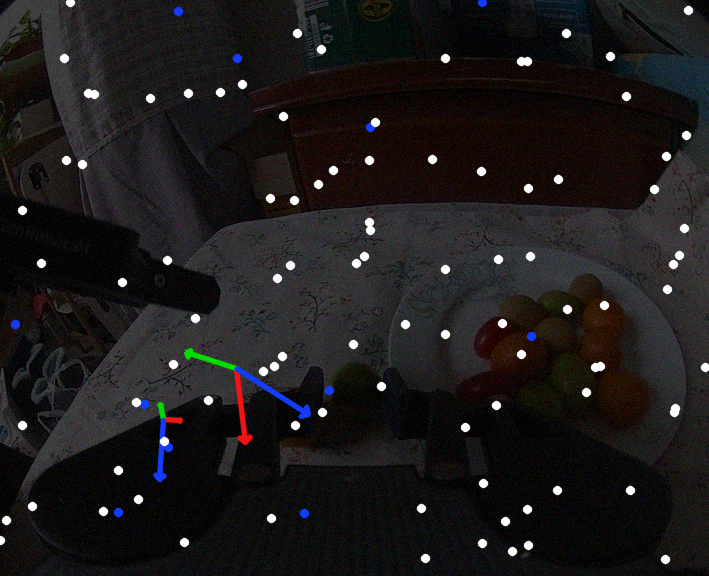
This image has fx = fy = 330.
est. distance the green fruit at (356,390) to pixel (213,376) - 5.2 inches
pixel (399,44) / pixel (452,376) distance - 10.9 inches
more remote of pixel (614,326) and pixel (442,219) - pixel (442,219)
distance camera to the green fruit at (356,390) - 5.5 inches
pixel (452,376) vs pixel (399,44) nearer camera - pixel (452,376)
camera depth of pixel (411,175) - 12.9 inches
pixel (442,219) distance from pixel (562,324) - 7.2 inches
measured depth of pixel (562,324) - 6.4 inches
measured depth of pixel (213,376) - 8.7 inches
